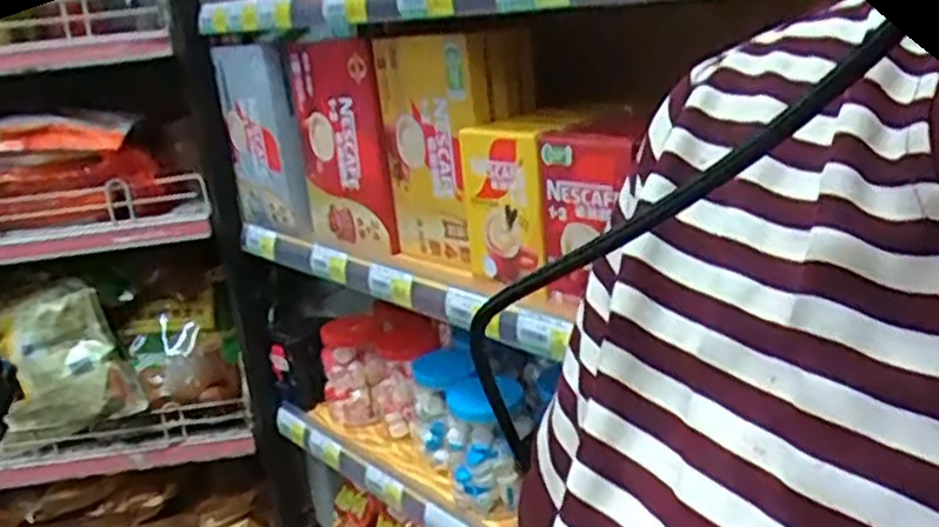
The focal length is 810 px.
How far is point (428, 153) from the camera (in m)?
0.842
